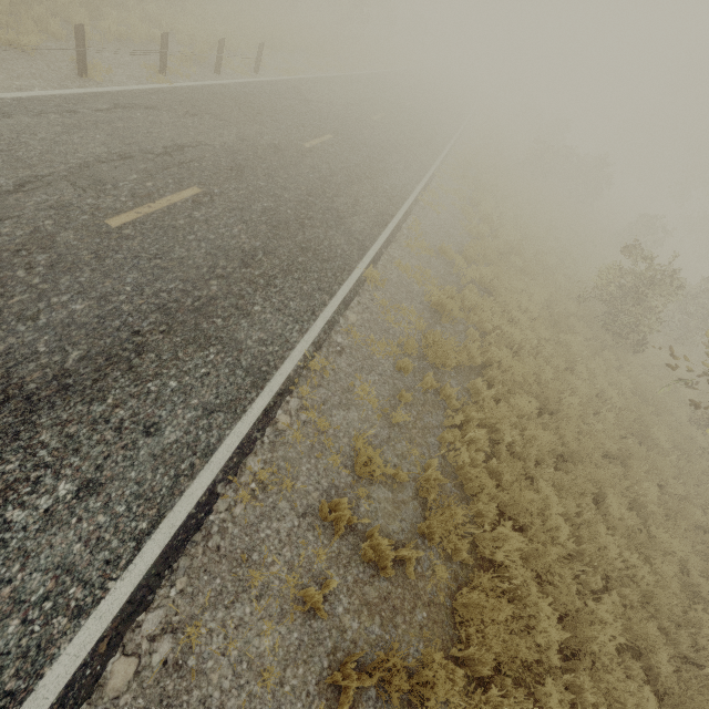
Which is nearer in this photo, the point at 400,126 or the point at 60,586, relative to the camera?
the point at 60,586

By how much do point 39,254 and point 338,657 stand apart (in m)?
6.27

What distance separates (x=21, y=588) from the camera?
2.98 meters

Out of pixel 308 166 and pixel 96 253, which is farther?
pixel 308 166

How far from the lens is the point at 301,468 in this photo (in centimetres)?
493

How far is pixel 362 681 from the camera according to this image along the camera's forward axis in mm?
3584

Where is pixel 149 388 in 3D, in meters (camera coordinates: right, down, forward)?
(-2.57, 0.42, 4.44)

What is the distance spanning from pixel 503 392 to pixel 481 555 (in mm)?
3552

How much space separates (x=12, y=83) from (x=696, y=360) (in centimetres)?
2447

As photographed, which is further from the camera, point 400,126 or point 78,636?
point 400,126

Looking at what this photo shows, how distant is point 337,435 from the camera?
18.1 ft

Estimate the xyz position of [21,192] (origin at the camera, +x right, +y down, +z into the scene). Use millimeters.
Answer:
(-5011, -2443, 5336)

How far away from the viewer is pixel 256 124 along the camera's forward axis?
34.5 ft

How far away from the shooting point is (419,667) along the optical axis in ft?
12.8

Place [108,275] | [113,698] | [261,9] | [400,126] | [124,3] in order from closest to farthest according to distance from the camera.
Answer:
[113,698]
[108,275]
[124,3]
[400,126]
[261,9]

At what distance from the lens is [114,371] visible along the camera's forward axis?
4355mm

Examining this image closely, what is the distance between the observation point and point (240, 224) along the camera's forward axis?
723 cm

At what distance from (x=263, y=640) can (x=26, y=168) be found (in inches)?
298

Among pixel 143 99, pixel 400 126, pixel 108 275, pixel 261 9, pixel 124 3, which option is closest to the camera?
pixel 108 275

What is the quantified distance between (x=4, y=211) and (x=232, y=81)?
10137 millimetres

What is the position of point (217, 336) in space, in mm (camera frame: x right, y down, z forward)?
(-2074, -277, 5375)
